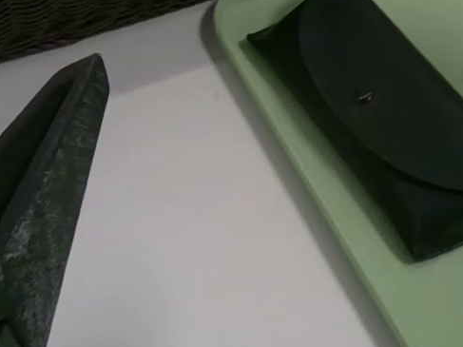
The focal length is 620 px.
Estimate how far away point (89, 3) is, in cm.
33.3
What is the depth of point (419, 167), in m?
0.292
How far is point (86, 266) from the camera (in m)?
0.284
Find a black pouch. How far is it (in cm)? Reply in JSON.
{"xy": [453, 185], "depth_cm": 28.7}
